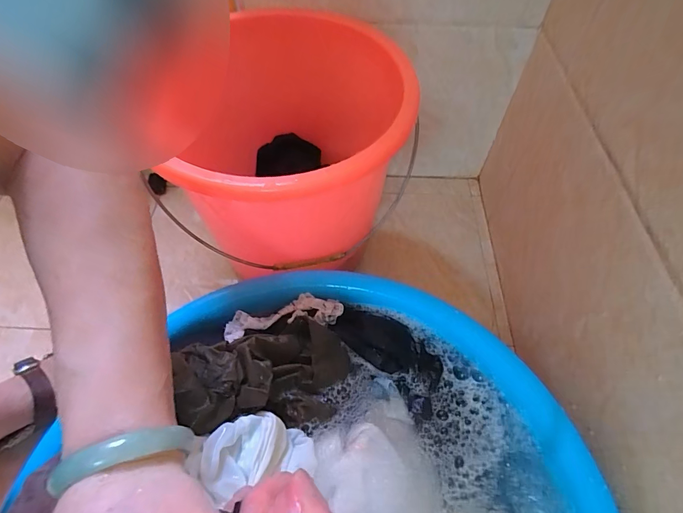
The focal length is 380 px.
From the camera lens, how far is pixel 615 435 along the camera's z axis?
34.8 centimetres

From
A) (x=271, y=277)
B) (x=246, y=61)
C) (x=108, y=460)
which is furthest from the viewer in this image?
(x=246, y=61)

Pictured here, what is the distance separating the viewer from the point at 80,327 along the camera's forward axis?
0.648 feet

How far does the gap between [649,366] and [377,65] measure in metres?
0.42

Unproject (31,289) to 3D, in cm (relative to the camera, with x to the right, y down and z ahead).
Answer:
(-50.7, 5.4, 62.0)

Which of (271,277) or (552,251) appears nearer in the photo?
(271,277)

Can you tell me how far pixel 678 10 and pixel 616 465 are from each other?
1.271ft

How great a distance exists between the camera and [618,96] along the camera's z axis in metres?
0.36

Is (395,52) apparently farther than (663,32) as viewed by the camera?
Yes

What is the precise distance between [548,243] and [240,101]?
522 millimetres

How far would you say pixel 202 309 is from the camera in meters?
0.42

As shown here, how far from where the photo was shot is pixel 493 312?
602mm

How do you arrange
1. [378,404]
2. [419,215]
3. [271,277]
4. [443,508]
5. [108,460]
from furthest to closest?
[419,215] → [271,277] → [378,404] → [443,508] → [108,460]

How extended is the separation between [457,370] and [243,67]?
519mm

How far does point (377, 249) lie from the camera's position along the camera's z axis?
0.65 m

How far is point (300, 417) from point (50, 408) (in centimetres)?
33.1

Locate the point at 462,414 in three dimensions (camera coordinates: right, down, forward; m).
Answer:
(0.119, 0.155, 0.371)

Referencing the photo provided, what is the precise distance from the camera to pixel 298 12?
1.567 feet

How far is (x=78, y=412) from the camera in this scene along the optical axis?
0.19 m

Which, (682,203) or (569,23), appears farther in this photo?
(569,23)

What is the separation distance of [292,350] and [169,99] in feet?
1.74

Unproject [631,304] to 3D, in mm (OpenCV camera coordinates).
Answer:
(259, 43, 337)

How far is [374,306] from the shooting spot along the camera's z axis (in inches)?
16.86
